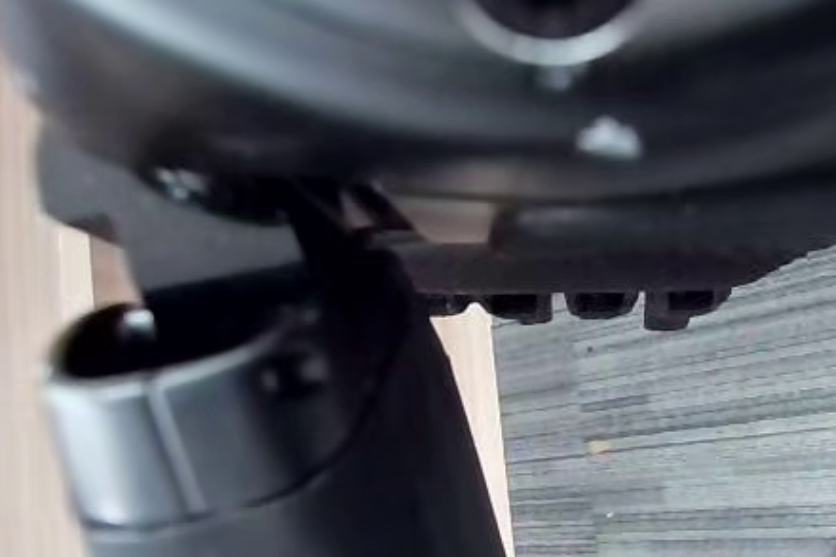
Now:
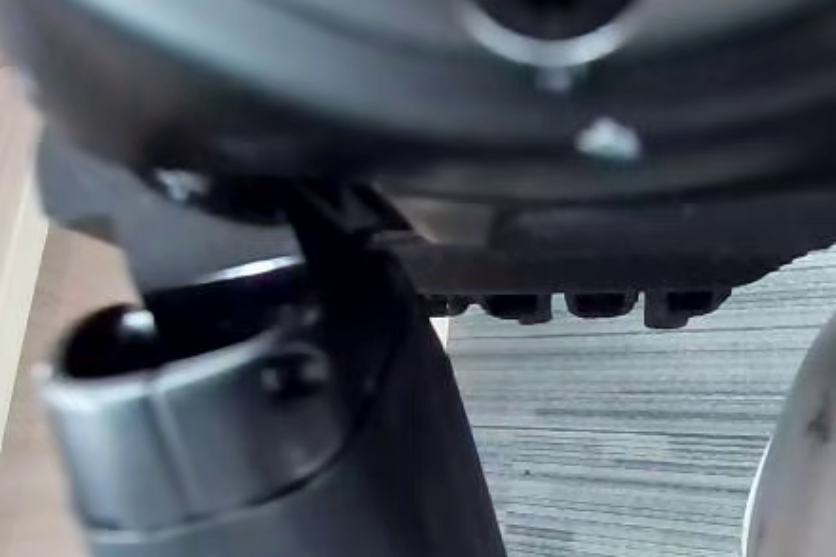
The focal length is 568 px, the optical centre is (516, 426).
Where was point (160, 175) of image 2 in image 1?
on the gripper
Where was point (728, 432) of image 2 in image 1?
hidden
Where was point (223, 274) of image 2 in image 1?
moved
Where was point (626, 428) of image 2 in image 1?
hidden
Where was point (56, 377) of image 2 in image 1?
on the gripper
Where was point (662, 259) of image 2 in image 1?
on the gripper
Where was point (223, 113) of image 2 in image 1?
on the gripper
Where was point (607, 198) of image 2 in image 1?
on the gripper
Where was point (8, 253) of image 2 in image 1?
hidden
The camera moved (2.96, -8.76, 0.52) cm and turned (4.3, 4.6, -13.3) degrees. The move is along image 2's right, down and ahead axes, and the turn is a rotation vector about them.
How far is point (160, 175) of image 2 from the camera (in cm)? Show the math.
Match in image 1: it moves with the camera, so can't triangulate
Depth: about 4.6 cm
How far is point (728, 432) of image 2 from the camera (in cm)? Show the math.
Match in image 1: hidden, so can't triangulate
Depth: about 48.7 cm
